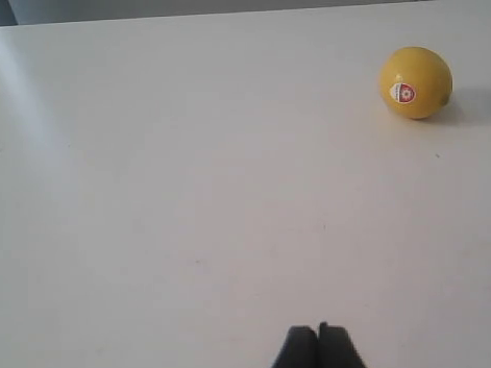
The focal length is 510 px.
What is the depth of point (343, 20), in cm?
63.1
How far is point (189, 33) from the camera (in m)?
0.62
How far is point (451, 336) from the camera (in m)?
0.27
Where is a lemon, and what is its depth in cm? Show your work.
Position in the image: (417, 81)
Edges: (379, 83), (451, 83)
Size in pixels = 451 - 379 = 72 px
Actual size ~ 5.8 cm
Distance = focal length * actual size / size in pixels = 510 * 5.8 / 72 = 41.1 cm
